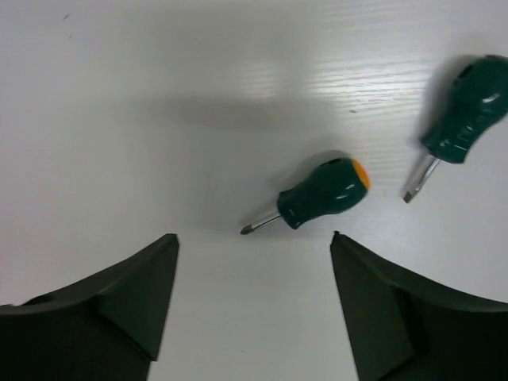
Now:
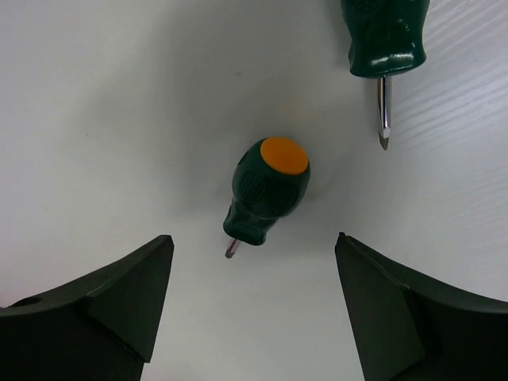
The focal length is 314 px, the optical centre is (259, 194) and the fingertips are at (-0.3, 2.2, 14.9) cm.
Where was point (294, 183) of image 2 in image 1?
[362, 192]
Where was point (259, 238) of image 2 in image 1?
[299, 222]
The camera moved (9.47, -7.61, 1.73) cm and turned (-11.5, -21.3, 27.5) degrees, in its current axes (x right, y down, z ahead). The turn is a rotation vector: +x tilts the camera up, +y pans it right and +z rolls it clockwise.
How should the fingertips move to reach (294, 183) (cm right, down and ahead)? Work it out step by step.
Same point in image 1: (362, 192)
Lens distortion: small
Corrected for the turn = (362, 192) rotated by (11.5, 21.3, -27.5) degrees = (486, 28)
Parallax in x = 486 − 294 = 192 px
Pixels from centre = 486 − 259 = 227 px
Depth = (focal length × move right − pixels from centre × move ahead) / parallax = (314 × 9.47 − 227 × 1.73) / 192 = (2973.58 − 392.71) / 192 = 2580.87 / 192 = 13.4 cm
Right of the camera = (x − centre x) × depth / focal length = (294 − 259) × 13.4 / 314 = 1.5 cm
Down from the camera = (y − centre y) × depth / focal length = (183 − 194) × 13.4 / 314 = -0.5 cm
Offset = (right, down, depth) − fingertips = (1.5, -0.5, 13.4) − (-0.3, 2.2, 14.9) = (1.8, -2.7, -1.5) cm
Between the fingers? no
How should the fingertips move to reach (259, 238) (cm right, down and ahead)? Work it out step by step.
Same point in image 1: (299, 222)
Lens distortion: small
Corrected for the turn = (299, 222) rotated by (11.5, 21.3, -27.5) degrees = (420, 105)
Parallax in x = 420 − 259 = 161 px
Pixels from centre = 420 − 259 = 161 px
Depth = (focal length × move right − pixels from centre × move ahead) / parallax = (314 × 9.47 − 161 × 1.73) / 161 = (2973.58 − 278.53) / 161 = 2695.05 / 161 = 16.7 cm
Right of the camera = (x − centre x) × depth / focal length = (259 − 259) × 16.7 / 314 = 0.0 cm
Down from the camera = (y − centre y) × depth / focal length = (238 − 194) × 16.7 / 314 = 2.3 cm
Offset = (right, down, depth) − fingertips = (0.0, 2.3, 16.7) − (-0.3, 2.2, 14.9) = (0.3, 0.1, 1.8) cm
Between the fingers? maybe
